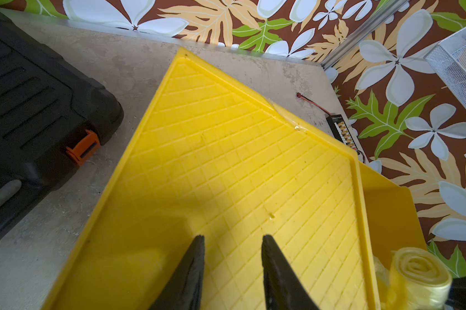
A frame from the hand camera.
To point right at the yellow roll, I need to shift 180mm to the right and 103mm down.
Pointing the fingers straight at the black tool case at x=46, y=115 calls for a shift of 210mm to the left and 19mm up.
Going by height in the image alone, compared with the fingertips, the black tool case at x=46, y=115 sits higher.
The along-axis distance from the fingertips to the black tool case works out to 133mm.
